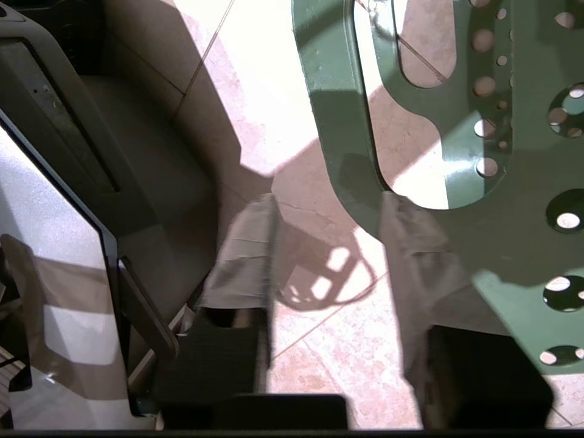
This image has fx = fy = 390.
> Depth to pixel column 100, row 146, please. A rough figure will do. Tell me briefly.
About 318 millimetres from the camera.
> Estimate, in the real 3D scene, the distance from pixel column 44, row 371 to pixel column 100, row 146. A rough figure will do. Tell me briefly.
Straight line: 249 millimetres.
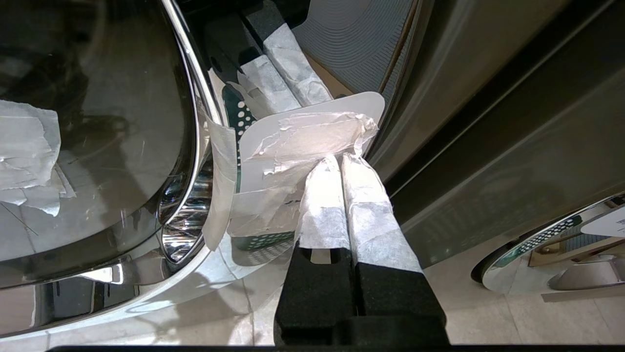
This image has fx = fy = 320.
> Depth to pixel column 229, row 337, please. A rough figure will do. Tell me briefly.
About 631 millimetres from the camera.
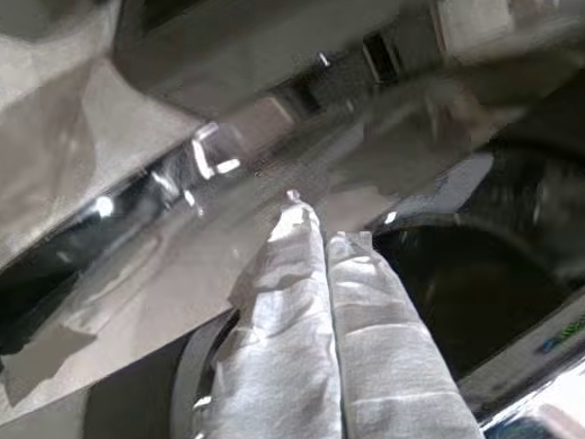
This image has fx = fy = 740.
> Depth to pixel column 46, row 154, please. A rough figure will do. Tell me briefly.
About 950 millimetres from the camera.
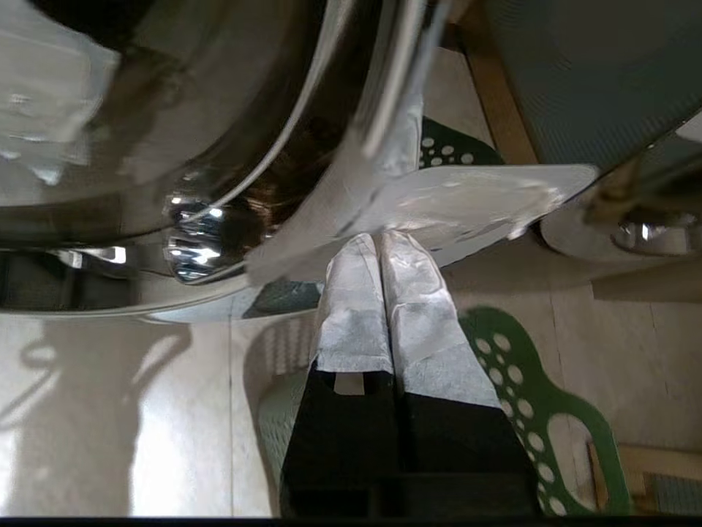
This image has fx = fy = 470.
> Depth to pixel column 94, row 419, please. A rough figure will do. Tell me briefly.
About 611 millimetres from the camera.
